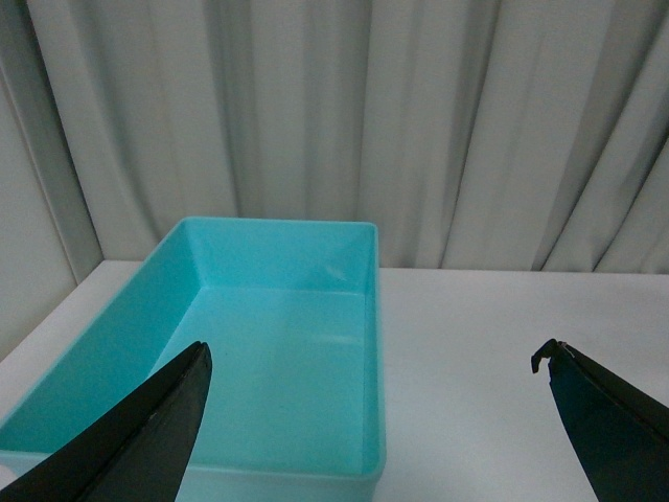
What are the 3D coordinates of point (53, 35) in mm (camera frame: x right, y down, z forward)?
(-303, -240, 447)

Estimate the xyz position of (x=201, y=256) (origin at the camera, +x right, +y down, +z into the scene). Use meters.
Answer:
(-0.169, 0.000, 0.530)

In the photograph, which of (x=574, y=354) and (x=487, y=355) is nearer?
(x=574, y=354)

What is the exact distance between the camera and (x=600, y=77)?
0.454 meters

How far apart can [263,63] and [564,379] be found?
1.459ft

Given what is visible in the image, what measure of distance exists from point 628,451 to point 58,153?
2.018 ft

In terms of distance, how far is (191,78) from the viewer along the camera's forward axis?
459mm

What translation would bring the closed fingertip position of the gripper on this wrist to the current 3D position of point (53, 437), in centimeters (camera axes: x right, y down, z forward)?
(-21.1, 10.9, 19.6)

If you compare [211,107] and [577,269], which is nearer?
[211,107]

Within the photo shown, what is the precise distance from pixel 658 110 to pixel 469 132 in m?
0.203

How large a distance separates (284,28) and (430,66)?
15.9 cm

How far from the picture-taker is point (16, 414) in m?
0.268

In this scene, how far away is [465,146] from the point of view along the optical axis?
19.77 inches

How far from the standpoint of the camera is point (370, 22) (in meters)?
0.437

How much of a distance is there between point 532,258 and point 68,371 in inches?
22.11

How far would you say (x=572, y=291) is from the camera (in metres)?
0.569

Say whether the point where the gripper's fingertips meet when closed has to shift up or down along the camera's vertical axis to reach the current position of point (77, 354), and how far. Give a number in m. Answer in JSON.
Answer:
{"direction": "down", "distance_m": 0.054}

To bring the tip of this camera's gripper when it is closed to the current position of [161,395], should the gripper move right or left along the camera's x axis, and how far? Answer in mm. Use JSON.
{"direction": "left", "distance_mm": 41}

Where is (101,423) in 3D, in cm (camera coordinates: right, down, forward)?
(-4.0, 2.9, 7.1)

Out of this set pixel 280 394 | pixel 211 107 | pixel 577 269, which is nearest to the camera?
pixel 280 394

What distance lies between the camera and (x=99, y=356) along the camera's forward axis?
34.8 cm

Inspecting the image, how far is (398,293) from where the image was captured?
0.559 m

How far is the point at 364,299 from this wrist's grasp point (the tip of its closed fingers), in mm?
437

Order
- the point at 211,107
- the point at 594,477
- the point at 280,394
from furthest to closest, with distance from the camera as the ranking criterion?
the point at 211,107 > the point at 280,394 > the point at 594,477

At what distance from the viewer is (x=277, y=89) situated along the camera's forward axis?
18.19 inches

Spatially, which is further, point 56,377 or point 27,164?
point 27,164

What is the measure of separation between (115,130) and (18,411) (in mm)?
351
